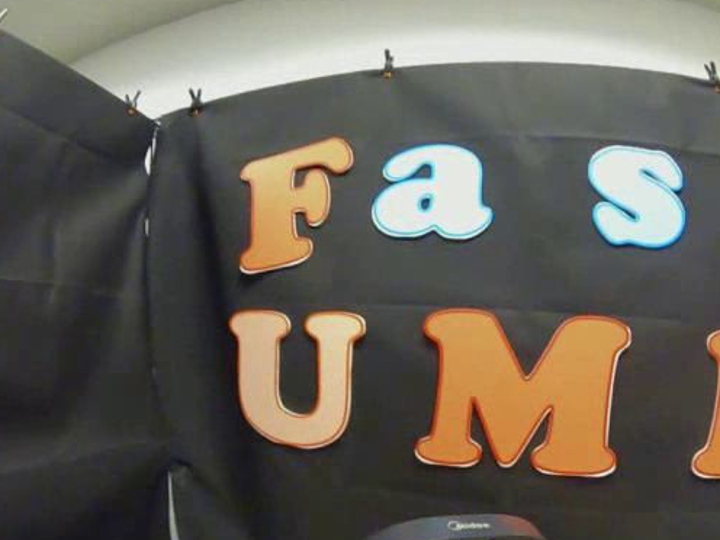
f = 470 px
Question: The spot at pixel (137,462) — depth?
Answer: 92 centimetres

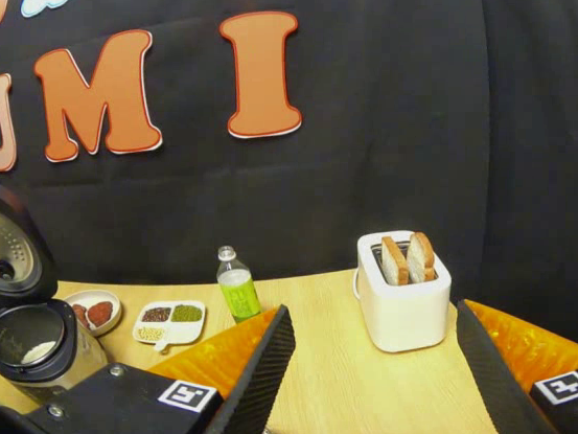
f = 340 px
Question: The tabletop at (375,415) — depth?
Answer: 40 centimetres

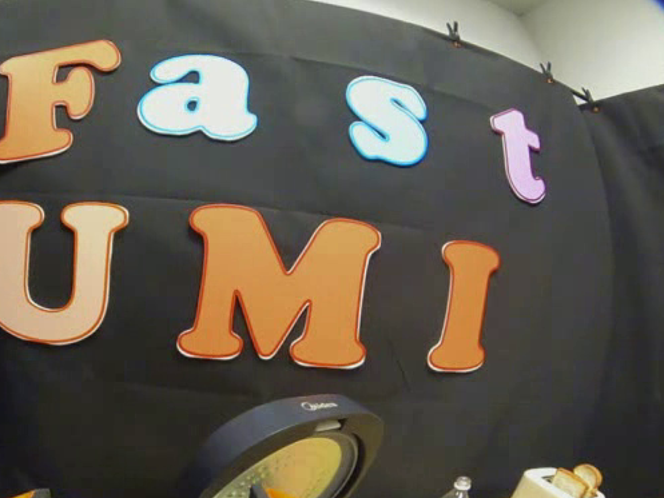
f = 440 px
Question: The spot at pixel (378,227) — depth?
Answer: 90 centimetres

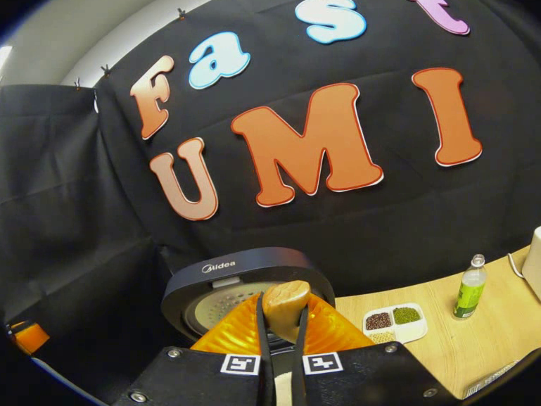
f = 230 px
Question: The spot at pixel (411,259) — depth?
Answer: 59 centimetres

